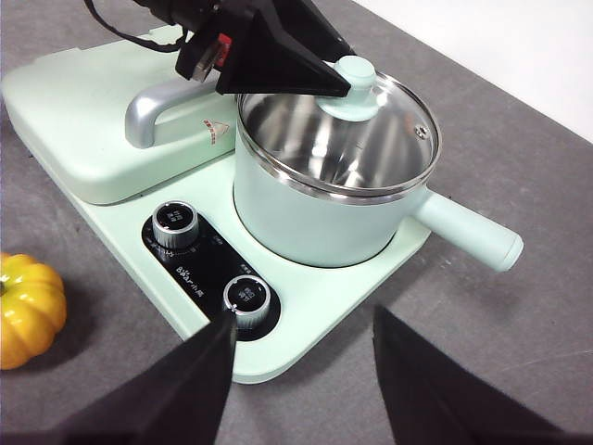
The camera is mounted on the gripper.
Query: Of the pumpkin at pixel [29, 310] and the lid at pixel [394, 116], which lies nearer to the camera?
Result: The pumpkin.
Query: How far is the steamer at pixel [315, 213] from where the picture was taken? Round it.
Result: 29 cm.
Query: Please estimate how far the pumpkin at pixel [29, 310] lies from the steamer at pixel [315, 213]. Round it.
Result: 20 cm.
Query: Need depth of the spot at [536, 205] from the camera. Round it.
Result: 52 cm.
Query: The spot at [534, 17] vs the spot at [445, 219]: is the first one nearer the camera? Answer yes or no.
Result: No.
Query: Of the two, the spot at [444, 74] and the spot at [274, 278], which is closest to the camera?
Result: The spot at [274, 278].
